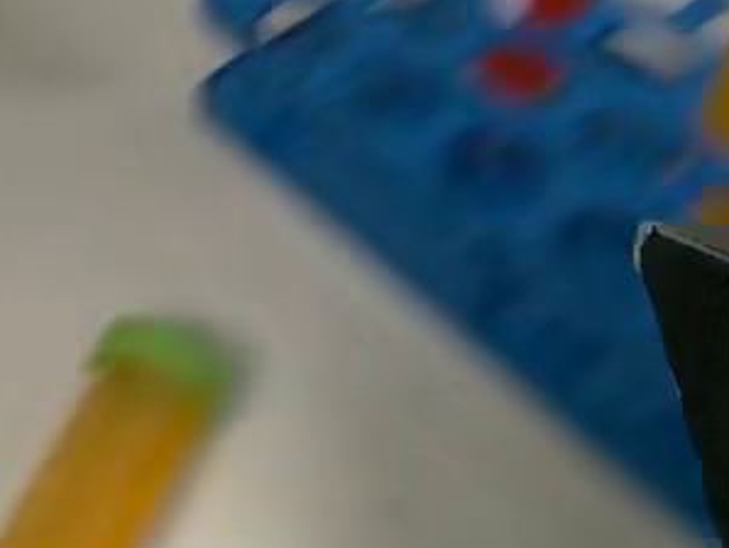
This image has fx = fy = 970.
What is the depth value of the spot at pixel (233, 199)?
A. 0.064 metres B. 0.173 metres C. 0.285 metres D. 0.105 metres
C. 0.285 metres
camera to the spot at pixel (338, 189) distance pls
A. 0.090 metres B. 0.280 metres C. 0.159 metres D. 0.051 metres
B. 0.280 metres
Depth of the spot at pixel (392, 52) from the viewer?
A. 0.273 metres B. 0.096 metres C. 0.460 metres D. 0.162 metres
A. 0.273 metres
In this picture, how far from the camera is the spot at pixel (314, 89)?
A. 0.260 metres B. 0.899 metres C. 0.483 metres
A. 0.260 metres
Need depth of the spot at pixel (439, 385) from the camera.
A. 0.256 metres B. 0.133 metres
A. 0.256 metres
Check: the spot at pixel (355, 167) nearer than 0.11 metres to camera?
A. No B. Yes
A. No
